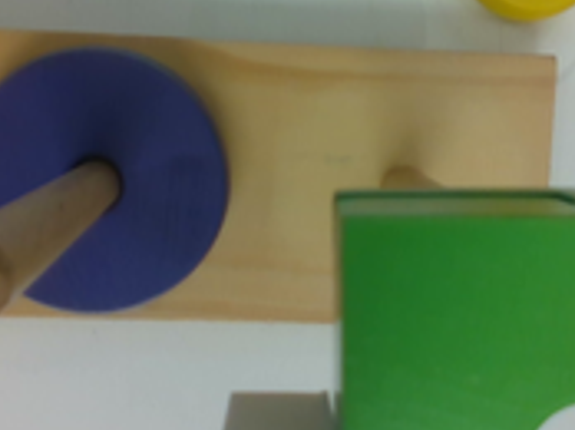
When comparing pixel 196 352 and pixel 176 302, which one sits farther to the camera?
pixel 196 352

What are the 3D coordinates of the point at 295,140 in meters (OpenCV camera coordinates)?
(0.003, -0.023, 0.309)

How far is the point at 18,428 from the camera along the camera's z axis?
0.339 m

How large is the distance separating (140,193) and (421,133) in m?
0.088

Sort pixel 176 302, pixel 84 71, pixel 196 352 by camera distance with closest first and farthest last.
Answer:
pixel 84 71
pixel 176 302
pixel 196 352

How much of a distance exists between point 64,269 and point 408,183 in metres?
0.103

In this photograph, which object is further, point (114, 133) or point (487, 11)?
point (487, 11)

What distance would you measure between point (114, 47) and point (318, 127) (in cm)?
6.6

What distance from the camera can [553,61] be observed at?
0.310m

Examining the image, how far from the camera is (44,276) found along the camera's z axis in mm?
294

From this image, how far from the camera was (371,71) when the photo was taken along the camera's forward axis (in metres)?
0.308

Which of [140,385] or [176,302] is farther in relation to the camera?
[140,385]

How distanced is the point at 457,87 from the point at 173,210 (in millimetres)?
95

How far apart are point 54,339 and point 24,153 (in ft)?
0.247

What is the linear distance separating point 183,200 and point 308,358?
78 mm

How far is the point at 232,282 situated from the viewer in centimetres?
31.6

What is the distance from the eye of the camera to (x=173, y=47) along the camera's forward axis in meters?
0.304

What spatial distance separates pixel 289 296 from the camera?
1.041 feet

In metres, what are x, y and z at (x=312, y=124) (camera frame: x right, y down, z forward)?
(0.008, -0.028, 0.309)

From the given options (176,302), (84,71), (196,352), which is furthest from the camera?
(196,352)

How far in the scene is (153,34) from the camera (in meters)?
0.325

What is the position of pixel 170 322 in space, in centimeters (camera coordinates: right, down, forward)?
(-3.8, 3.5, 33.6)

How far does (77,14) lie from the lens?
32.3cm
